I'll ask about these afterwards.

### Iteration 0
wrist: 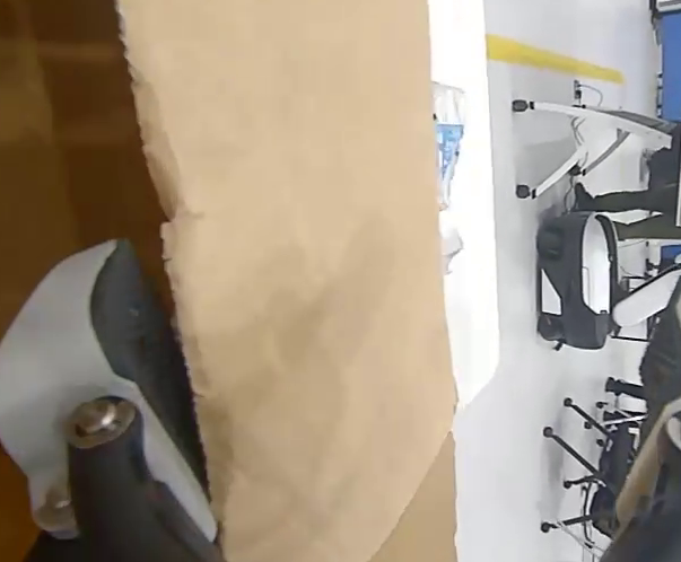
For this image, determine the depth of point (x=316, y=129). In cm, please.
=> ~12.6 cm
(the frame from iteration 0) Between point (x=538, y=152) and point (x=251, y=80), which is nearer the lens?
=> point (x=251, y=80)
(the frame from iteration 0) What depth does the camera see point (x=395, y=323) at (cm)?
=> ~16.4 cm

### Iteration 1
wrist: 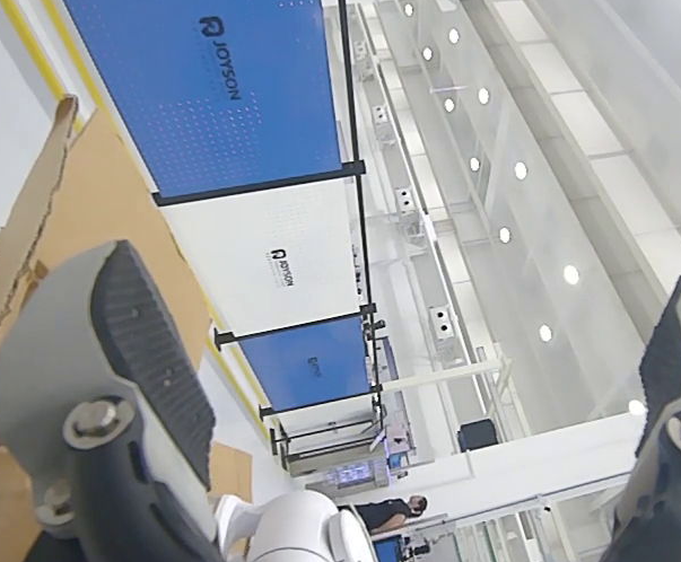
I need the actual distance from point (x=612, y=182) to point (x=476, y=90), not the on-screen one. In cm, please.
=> ~290.9 cm
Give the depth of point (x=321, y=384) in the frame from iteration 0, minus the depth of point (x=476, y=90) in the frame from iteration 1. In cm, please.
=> -769.4 cm
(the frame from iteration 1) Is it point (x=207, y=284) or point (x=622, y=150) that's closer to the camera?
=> point (x=207, y=284)
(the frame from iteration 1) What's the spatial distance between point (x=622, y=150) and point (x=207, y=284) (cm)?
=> ~513.1 cm
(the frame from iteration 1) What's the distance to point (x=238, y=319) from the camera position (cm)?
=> ~368.6 cm
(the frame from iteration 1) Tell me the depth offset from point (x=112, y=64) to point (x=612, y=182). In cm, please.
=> ~356.0 cm
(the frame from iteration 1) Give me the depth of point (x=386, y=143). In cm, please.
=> ~763.5 cm
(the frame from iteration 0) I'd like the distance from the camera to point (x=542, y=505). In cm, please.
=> ~305.4 cm
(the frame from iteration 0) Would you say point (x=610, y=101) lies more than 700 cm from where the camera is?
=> no
